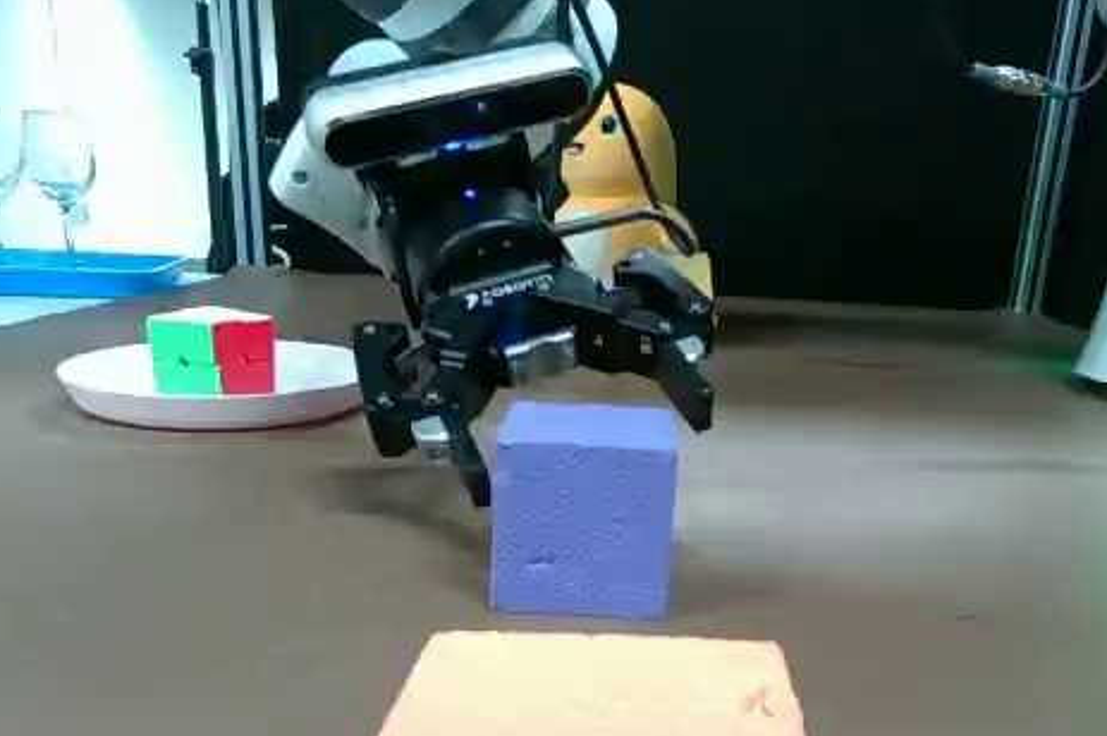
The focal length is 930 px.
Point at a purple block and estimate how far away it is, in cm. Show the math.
Pixel: (584, 510)
Edge pixels: (579, 615), (587, 405)
Apparent size = √((587 − 579)² + (615 − 405)²) = 210 px
Real size ≈ 7.5 cm
Distance = focal length × real size ÷ apparent size = 930 × 7.5 ÷ 210 = 33.2 cm
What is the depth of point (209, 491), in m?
0.415
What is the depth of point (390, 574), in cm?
34.1
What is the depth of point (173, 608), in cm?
30.3
